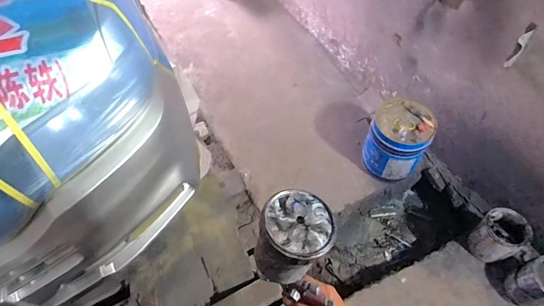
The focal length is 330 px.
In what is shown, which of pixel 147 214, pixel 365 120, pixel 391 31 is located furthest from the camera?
pixel 365 120

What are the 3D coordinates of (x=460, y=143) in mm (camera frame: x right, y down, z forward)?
(945, -50, 1659)

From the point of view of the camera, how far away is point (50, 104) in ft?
2.330

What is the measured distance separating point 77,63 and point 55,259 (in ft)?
1.760

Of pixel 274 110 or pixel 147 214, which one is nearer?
pixel 147 214

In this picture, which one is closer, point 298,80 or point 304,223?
point 304,223

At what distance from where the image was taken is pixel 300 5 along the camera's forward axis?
251.2 cm

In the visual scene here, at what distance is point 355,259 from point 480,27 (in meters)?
1.217

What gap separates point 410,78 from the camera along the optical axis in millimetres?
1743

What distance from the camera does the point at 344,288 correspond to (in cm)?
169.3

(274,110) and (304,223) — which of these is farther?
(274,110)

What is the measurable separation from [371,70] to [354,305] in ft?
4.357

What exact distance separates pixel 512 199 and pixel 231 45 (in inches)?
77.05

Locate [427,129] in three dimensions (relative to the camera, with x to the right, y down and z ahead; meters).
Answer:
(0.696, -0.106, 1.474)

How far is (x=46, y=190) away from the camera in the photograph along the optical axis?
787 millimetres

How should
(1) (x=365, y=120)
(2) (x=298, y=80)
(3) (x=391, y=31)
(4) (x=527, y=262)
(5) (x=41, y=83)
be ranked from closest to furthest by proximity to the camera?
1. (5) (x=41, y=83)
2. (4) (x=527, y=262)
3. (3) (x=391, y=31)
4. (1) (x=365, y=120)
5. (2) (x=298, y=80)

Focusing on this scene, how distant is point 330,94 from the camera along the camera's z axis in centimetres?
207.4

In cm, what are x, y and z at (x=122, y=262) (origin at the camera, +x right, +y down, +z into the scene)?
(-50.3, 36.9, 111.0)

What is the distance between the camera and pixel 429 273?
1.464 metres

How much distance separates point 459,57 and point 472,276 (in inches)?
37.83

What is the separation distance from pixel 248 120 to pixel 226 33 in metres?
0.878

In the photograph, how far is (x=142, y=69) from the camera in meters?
0.893

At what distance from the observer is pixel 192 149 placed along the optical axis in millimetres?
1182
